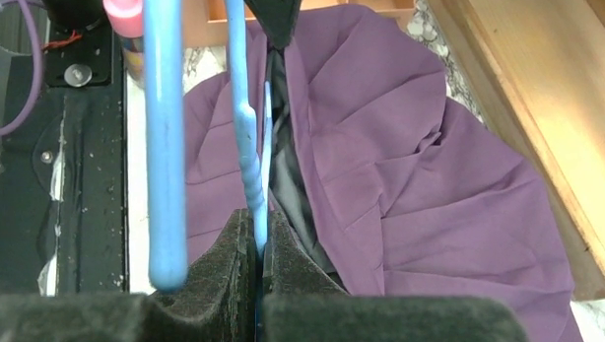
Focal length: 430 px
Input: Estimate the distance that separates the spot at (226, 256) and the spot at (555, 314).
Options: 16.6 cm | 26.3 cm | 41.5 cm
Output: 41.5 cm
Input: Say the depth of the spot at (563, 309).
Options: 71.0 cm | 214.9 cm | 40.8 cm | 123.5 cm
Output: 40.8 cm
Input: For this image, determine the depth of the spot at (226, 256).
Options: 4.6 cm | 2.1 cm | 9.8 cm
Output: 9.8 cm
